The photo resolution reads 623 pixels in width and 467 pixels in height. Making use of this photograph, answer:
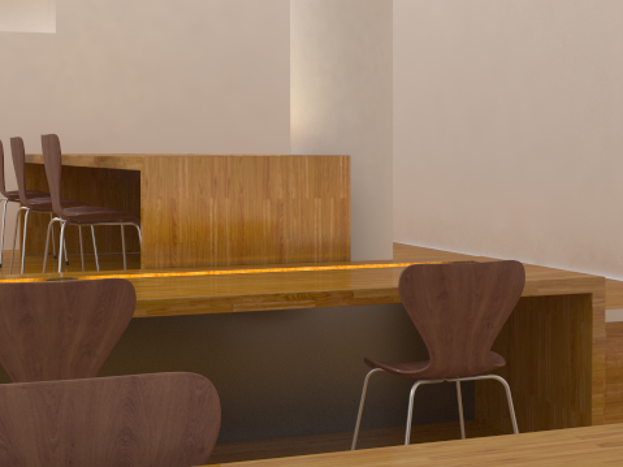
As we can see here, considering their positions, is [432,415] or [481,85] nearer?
[432,415]

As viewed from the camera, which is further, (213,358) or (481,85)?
(481,85)

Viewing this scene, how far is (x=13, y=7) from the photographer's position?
7403 mm

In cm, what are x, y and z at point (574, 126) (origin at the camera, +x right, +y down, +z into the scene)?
(134, -55, 590)

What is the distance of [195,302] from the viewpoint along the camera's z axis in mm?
3151

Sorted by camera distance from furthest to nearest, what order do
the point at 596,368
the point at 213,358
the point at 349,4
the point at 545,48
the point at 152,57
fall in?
the point at 152,57
the point at 545,48
the point at 349,4
the point at 213,358
the point at 596,368

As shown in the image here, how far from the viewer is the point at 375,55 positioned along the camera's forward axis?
4.63 metres

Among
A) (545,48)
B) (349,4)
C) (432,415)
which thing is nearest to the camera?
(432,415)

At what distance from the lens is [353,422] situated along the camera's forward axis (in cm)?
415

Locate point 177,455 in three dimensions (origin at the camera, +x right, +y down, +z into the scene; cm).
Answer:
(-18, 30, 159)

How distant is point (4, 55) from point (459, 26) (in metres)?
2.85

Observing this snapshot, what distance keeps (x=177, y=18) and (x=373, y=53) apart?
3257 millimetres

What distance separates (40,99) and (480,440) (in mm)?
6127

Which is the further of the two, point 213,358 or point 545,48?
point 545,48

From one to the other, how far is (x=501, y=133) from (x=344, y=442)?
3.03 metres

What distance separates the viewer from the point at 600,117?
5.70m

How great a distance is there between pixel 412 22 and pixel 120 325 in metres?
5.13

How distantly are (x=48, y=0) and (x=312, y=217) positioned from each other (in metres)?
4.07

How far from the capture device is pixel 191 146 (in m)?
7.69

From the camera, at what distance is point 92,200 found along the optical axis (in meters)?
6.95

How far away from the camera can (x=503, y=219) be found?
6570mm

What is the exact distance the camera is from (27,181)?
680 centimetres

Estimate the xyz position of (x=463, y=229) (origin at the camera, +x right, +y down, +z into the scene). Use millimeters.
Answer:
(918, -26, 7002)
